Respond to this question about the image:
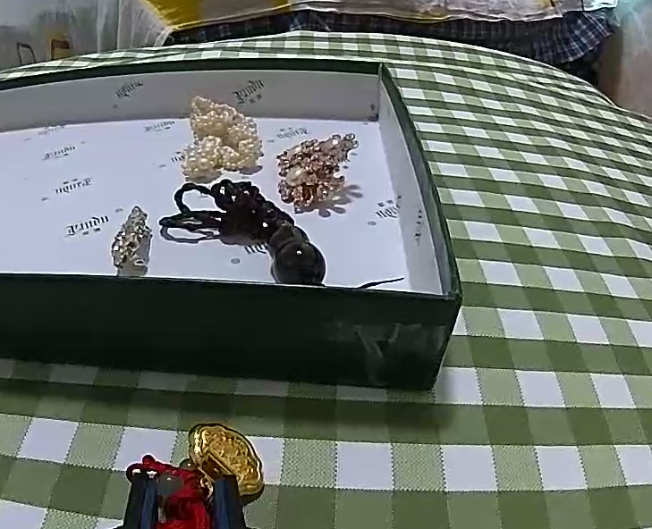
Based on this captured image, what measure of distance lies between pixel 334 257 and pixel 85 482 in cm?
11.8

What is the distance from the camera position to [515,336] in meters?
0.179

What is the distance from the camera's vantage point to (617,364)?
0.173m

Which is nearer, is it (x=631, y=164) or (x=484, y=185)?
(x=484, y=185)

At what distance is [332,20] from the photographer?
0.743m

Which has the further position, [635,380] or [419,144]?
[419,144]

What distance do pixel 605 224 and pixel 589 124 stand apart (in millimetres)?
163

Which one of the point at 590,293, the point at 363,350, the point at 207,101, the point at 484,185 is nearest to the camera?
the point at 363,350

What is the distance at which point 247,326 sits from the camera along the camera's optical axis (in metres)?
0.141

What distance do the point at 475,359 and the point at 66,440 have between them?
0.125 metres

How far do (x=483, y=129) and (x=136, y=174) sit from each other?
21.1 centimetres

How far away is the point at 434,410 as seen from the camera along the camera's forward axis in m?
0.151

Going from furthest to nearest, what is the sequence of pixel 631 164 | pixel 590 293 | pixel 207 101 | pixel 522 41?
pixel 522 41 → pixel 631 164 → pixel 207 101 → pixel 590 293

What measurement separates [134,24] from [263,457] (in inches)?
22.46

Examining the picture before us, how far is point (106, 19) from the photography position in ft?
1.907

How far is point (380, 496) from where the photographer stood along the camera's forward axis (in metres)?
0.127

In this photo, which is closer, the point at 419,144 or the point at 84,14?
the point at 419,144

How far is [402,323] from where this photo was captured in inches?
5.44

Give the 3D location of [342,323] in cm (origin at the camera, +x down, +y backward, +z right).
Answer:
(1.5, -13.9, 0.4)

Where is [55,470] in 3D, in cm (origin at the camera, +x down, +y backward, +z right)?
(5.3, -12.3, -6.9)

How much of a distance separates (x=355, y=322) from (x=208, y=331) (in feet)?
0.127

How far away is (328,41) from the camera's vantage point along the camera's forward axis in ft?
1.766

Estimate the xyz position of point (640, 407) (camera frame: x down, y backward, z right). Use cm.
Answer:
(4.0, -15.8, 10.8)
